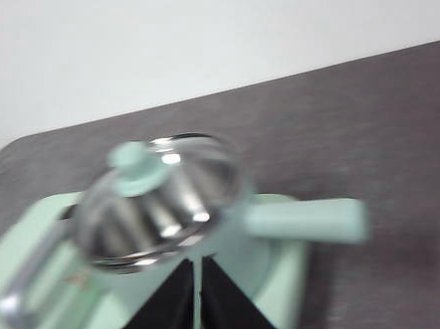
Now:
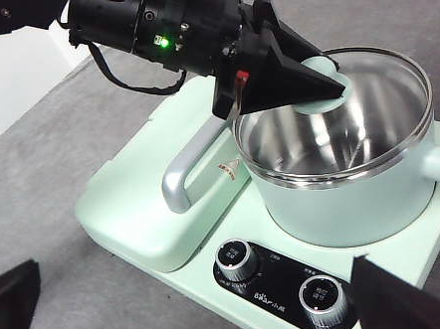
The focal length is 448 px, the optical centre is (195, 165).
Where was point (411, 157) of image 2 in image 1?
[238, 218]
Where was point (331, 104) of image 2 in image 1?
[159, 184]
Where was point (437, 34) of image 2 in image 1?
[261, 130]
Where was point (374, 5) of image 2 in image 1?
[207, 117]
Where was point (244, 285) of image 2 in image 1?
out of view
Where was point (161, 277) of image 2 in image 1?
out of view
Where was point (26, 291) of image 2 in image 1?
on the gripper
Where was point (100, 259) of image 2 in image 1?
out of view
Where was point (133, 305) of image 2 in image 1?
out of view
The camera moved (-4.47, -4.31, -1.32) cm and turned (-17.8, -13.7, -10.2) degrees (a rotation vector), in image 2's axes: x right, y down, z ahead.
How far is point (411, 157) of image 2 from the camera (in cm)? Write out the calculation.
Match in image 1: (238, 218)
Lens distortion: small
Without the rotation = (238, 218) rotated by (17.8, 13.7, 10.2) degrees = (354, 94)
Parallax in y = 94 - 157 = -63 px
Pixels from centre = 94 - 165 = -71 px
Depth = (focal length · move down - pixels from centre · move ahead) / parallax = (448 · (-4.31) - (-71) · (-1.32)) / (-63) = (-1930.88 - 93.72) / (-63) = -2024.6 / (-63) = 32.1 cm
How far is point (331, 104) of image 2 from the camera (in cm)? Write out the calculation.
Match in image 1: (159, 184)
Lens distortion: small
Without the rotation = (159, 184) rotated by (17.8, 13.7, 10.2) degrees = (278, 44)
Parallax in y = 44 - 104 = -60 px
Pixels from centre = 44 - 165 = -121 px
Depth = (focal length · move down - pixels from centre · move ahead) / parallax = (448 · (-4.31) - (-121) · (-1.32)) / (-60) = (-1930.88 - 159.72) / (-60) = -2090.6 / (-60) = 34.8 cm
